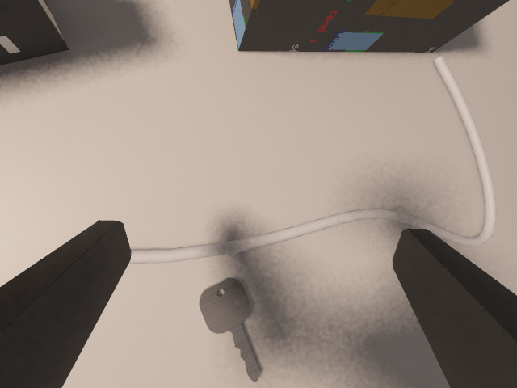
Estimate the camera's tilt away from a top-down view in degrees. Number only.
17
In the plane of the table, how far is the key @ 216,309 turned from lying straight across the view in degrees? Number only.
67
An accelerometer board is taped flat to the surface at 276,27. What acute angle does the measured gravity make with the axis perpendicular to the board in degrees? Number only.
90
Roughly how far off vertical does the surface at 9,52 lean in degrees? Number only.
0
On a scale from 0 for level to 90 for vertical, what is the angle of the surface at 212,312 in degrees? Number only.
0
